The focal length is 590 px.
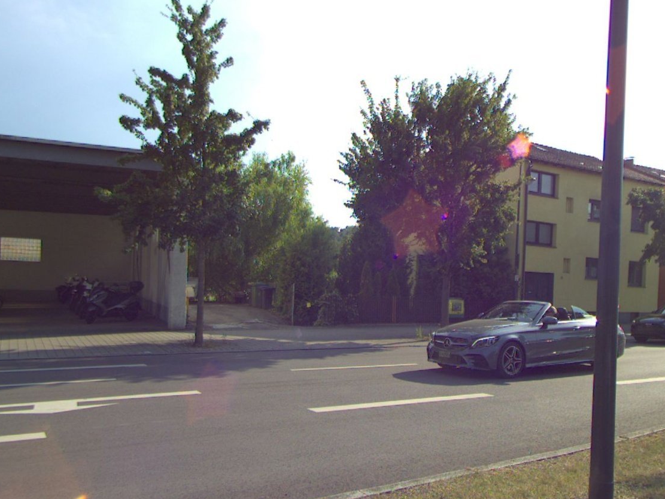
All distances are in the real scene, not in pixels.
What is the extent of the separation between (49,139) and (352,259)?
1434cm

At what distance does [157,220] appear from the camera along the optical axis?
14426 millimetres

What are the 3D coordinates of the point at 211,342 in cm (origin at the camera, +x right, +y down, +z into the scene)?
(-301, 224, 1461)

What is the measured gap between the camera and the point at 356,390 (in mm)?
8428

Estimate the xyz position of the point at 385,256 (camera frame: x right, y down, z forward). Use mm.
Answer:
(2552, 354, 28557)

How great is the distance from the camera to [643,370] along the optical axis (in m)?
11.2

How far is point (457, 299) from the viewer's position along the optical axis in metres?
24.7

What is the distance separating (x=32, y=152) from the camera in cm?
1651

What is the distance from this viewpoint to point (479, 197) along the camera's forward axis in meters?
19.6

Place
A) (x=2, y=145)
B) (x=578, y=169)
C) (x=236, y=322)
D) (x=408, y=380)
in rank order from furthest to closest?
(x=578, y=169) → (x=236, y=322) → (x=2, y=145) → (x=408, y=380)

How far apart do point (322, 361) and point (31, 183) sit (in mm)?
17185

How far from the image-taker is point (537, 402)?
25.4 feet

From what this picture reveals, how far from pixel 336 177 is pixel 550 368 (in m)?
11.0

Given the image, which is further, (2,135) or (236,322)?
(236,322)

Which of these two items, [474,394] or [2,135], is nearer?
[474,394]

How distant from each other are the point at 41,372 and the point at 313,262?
16.1m

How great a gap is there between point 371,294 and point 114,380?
1469 centimetres

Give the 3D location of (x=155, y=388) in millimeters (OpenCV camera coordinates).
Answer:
(-2571, 1946, 8513)

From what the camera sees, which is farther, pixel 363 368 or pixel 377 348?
pixel 377 348

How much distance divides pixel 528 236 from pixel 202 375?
20769 mm

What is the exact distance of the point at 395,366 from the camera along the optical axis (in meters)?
11.3

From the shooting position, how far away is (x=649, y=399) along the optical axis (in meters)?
8.10

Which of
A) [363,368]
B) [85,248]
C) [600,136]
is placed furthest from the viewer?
[85,248]
